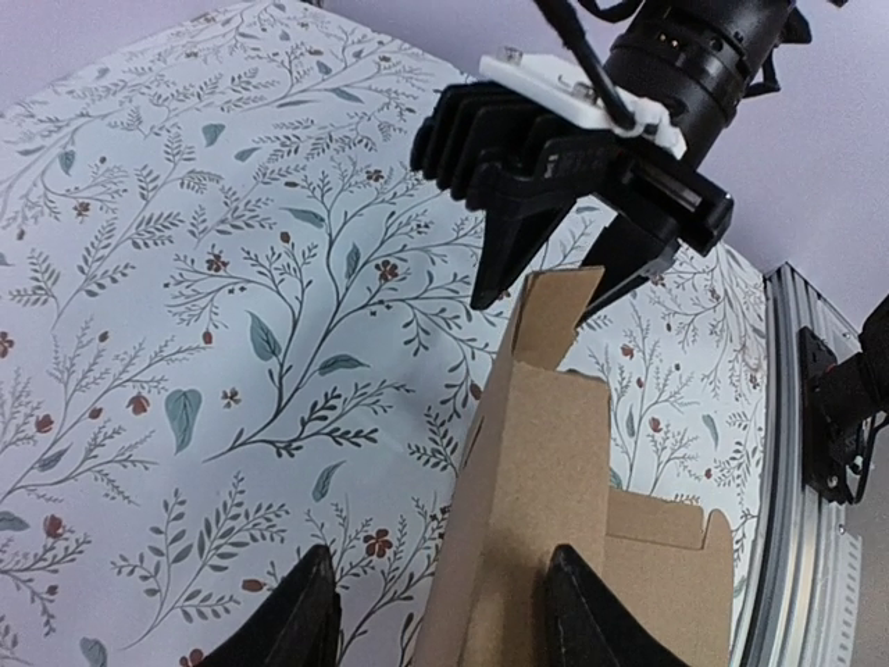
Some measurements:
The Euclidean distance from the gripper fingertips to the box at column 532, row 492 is 28 mm.
